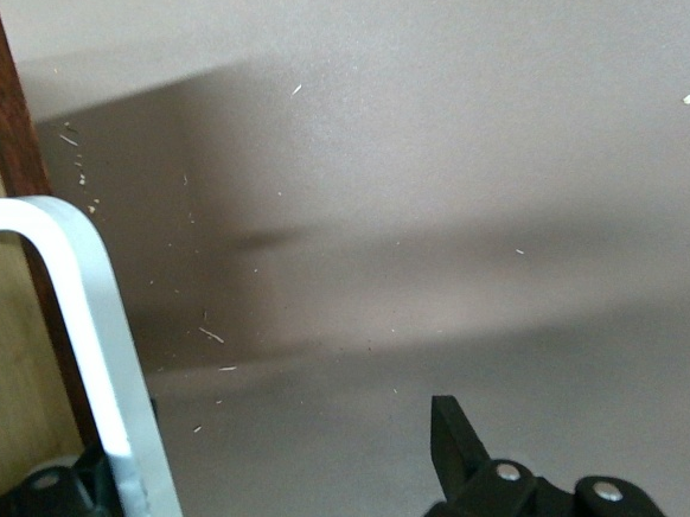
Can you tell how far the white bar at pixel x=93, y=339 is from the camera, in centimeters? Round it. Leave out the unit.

11

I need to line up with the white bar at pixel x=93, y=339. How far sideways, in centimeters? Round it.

left by 5

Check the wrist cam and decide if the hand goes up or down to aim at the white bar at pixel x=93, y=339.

up

